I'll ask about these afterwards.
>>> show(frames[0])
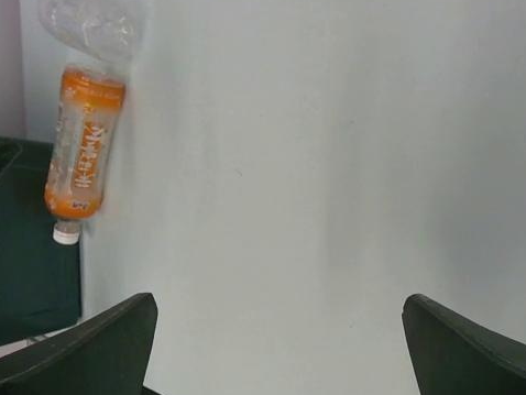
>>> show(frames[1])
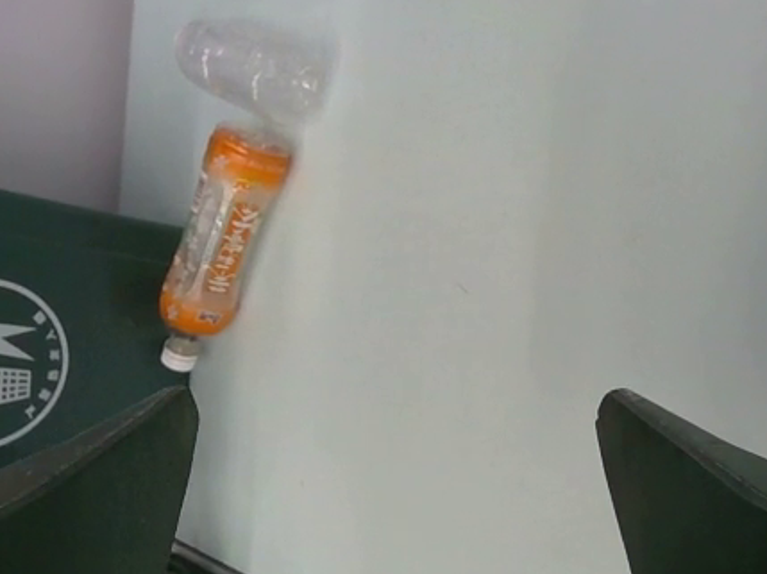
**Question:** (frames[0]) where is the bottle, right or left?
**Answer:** Left.

